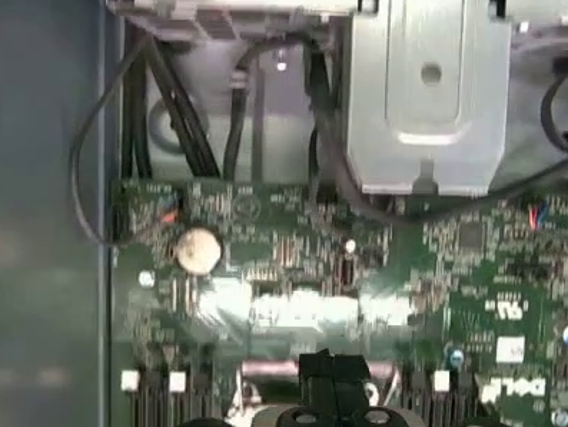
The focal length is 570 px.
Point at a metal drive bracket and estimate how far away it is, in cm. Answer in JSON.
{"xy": [429, 56], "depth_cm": 17.2}
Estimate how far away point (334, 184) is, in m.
0.259
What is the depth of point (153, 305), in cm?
26.1
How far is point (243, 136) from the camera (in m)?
0.272
